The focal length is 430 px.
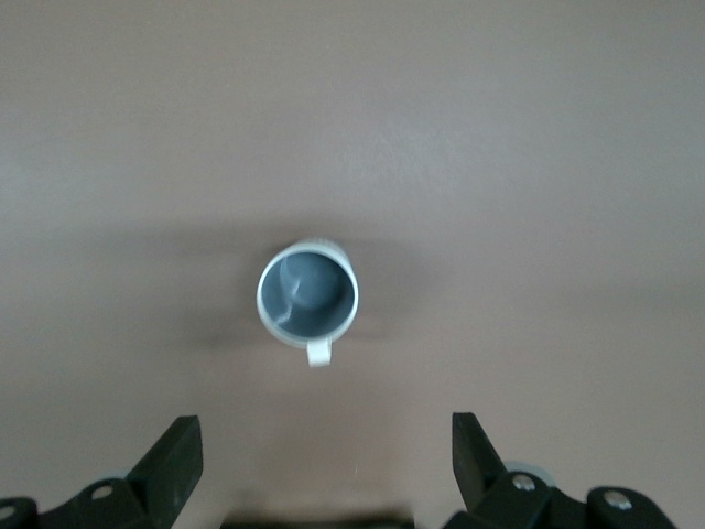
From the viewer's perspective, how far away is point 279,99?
1.336 ft

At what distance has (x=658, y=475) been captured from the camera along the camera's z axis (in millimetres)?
487

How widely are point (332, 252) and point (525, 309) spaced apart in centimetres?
22.3

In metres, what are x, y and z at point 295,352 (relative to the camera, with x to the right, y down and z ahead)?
(-0.063, 0.091, 0.454)

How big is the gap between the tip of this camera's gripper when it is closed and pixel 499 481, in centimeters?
7.5

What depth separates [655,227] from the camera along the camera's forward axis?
17.17 inches

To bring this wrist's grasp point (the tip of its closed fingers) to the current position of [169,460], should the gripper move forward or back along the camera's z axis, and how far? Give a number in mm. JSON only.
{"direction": "back", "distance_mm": 40}

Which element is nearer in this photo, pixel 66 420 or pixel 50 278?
pixel 50 278

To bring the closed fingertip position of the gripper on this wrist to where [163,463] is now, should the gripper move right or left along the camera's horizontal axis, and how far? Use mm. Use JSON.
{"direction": "left", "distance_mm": 44}

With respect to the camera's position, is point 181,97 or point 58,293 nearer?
point 181,97

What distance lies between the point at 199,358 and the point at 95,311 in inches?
4.65

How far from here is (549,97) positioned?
0.411 metres

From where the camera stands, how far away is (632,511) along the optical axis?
3.56 inches

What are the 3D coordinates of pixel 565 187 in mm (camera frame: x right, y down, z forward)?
(212, -79, 427)

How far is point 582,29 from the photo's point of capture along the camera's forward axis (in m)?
0.401

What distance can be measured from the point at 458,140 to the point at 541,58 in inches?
4.26

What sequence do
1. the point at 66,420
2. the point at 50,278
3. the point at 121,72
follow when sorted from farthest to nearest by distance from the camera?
the point at 66,420, the point at 50,278, the point at 121,72

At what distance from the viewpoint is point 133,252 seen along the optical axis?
43.1cm

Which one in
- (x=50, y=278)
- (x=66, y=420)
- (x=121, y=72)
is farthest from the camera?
(x=66, y=420)

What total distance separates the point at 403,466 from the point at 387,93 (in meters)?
0.400

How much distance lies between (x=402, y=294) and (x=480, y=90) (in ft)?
0.703

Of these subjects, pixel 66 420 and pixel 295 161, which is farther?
pixel 66 420

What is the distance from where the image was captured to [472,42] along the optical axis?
0.401 meters

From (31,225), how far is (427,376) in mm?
436

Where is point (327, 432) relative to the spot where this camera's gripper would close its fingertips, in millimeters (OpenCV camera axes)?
(-20, 124, 307)

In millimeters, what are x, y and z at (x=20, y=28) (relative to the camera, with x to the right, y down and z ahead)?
(-309, -219, 391)

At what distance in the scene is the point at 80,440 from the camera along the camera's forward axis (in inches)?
18.37
